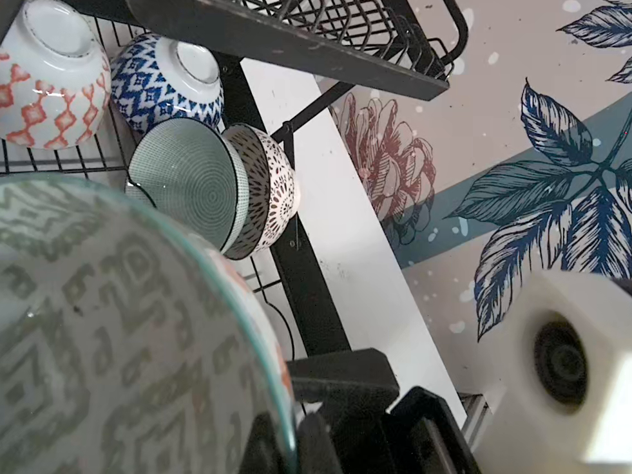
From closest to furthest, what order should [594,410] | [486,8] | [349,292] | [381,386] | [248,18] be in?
1. [594,410]
2. [248,18]
3. [381,386]
4. [349,292]
5. [486,8]

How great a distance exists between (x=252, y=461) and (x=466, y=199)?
670 mm

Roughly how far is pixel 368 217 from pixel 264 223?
36.0 cm

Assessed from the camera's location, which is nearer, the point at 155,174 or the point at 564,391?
the point at 564,391

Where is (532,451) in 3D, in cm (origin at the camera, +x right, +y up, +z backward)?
(5.8, -5.4, -13.0)

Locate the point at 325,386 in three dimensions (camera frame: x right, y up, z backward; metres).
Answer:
(0.002, -0.047, -0.158)

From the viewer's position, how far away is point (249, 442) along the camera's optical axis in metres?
0.088

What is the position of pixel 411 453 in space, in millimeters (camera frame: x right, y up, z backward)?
(34, -74, -173)

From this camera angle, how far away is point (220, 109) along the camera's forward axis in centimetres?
40.4

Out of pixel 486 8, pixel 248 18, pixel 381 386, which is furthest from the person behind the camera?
pixel 486 8

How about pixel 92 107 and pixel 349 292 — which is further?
pixel 349 292

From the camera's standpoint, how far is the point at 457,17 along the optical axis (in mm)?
314

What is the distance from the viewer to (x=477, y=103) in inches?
25.94

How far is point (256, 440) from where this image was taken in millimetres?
88

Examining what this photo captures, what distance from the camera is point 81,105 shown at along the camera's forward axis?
11.42 inches

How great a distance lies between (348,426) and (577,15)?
61.6 cm

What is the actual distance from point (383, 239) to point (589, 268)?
27.8cm

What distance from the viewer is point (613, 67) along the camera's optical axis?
0.560 meters

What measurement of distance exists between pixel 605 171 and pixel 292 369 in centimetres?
59.5

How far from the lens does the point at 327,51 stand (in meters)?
0.180

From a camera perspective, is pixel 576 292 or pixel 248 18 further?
pixel 248 18

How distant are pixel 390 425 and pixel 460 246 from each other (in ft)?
1.898

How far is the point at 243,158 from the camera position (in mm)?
337
